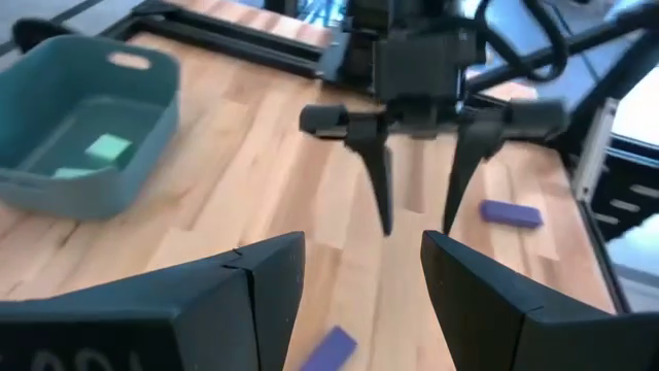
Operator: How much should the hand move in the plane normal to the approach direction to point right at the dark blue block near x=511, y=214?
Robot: Right 216 mm, down 120 mm
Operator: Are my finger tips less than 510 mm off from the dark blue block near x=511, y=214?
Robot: Yes
